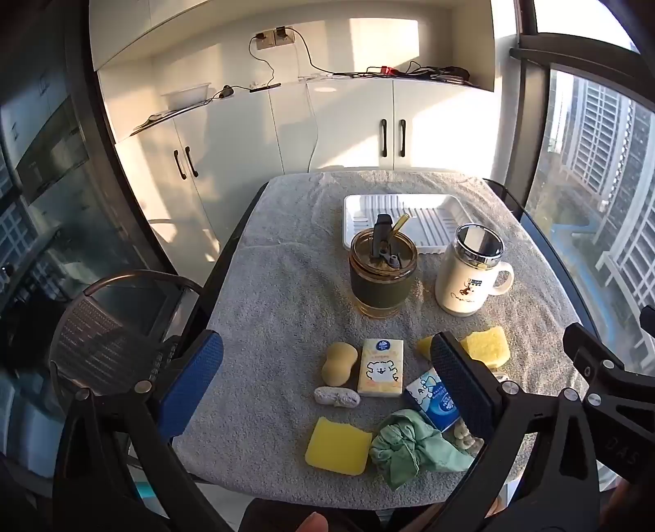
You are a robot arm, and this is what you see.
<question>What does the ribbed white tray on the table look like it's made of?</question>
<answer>It looks like it's made of plastic.</answer>
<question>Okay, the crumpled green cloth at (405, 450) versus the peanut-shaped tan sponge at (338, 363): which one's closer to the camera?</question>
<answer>The crumpled green cloth</answer>
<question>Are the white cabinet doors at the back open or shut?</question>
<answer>Shut</answer>
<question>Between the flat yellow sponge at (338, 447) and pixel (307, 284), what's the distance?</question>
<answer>About 26.9 centimetres</answer>
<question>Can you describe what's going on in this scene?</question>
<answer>A table draped in a grey cloth stands in a sunny, glassed-in space with white cabinets behind it and tall buildings outside. On it are a white tray, a tumbler, a mug, sponges, small boxes and a green cloth. Dark gripper arms reach in from the bottom corners.</answer>
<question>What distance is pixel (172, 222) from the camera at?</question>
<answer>About 102.9 centimetres</answer>
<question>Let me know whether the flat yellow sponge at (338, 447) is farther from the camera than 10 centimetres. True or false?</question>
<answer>True</answer>
